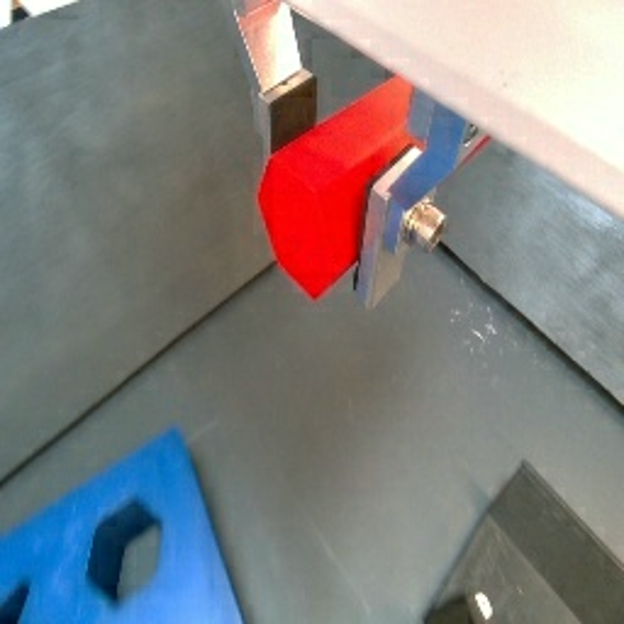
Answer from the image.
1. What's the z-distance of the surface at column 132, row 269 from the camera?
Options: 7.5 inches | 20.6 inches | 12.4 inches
12.4 inches
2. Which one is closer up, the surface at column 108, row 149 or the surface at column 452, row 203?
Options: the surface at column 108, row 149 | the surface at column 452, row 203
the surface at column 108, row 149
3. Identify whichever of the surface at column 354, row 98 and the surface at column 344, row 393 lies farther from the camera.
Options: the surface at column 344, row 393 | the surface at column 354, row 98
the surface at column 354, row 98
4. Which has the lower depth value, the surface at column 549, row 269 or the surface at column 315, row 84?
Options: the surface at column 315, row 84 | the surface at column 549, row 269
the surface at column 315, row 84
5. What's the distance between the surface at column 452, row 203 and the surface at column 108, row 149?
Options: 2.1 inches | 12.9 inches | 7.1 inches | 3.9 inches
12.9 inches
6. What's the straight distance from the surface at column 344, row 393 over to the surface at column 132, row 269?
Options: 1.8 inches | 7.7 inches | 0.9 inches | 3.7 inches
7.7 inches
